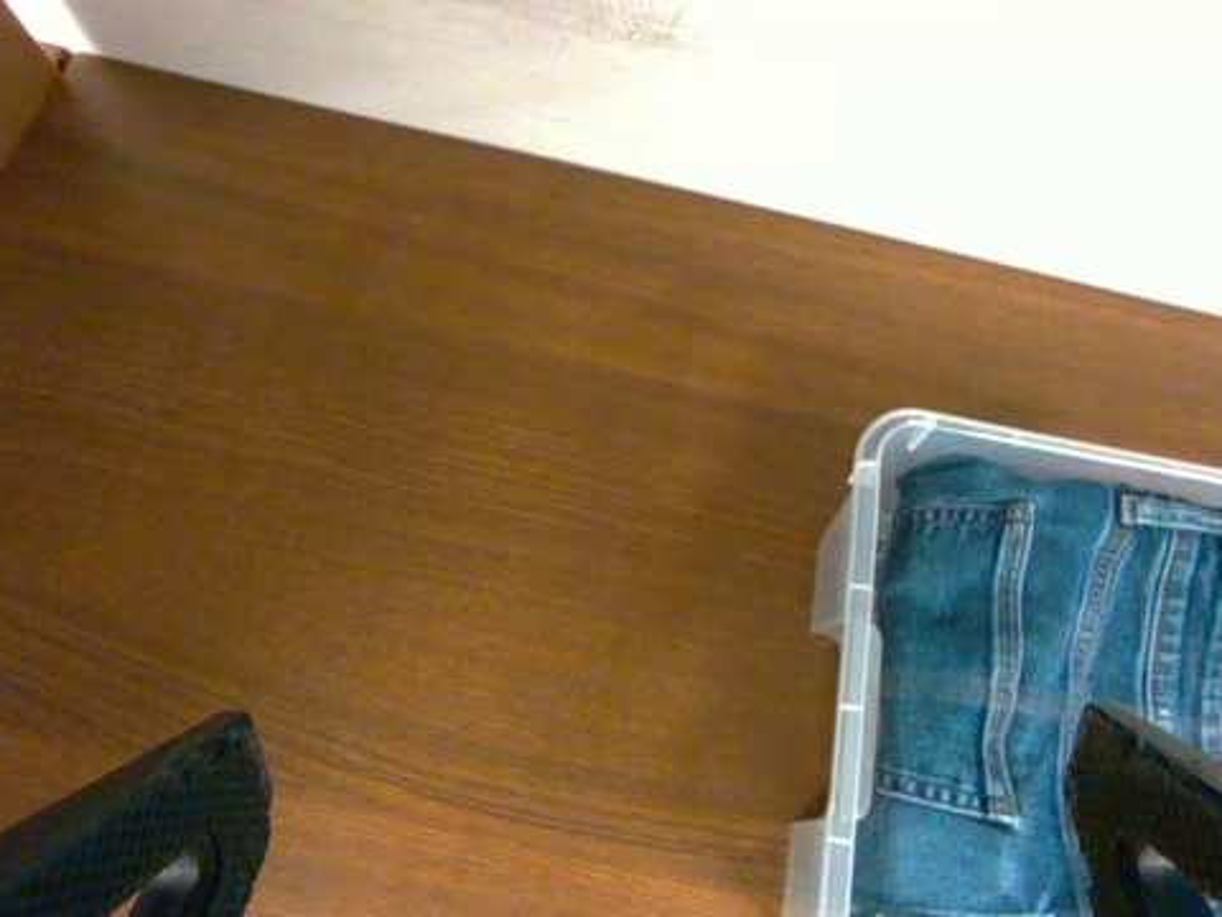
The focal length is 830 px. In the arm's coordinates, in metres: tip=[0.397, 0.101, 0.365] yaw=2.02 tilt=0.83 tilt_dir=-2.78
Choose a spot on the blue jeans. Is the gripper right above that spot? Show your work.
Blue jeans: at (1070, 589)
Spot straight below the gripper: (602, 773)
Offset right in the picture ~ 0.212 m
Offset up in the picture ~ 0.081 m
Picture right, in the arm's axes = (cos(yaw), sin(yaw)) = (cos(2.02), sin(2.02)) = (-0.434, 0.901)
Picture up, in the arm's axes = (-sin(yaw), cos(yaw)) = (-0.901, -0.434)
Move = offset right * picture right + offset up * picture up = 0.212 * (-0.434, 0.901) + 0.081 * (-0.901, -0.434) = (-0.165, 0.156) m
Target = tip + move = (0.397, 0.101) + (-0.165, 0.156) = (0.232, 0.257) m
Distance to move = sqrt((-0.165)**2 + 0.156**2) = 0.227 m
Lined up (within 0.02 m)? 0.227 >= 0.02, so no
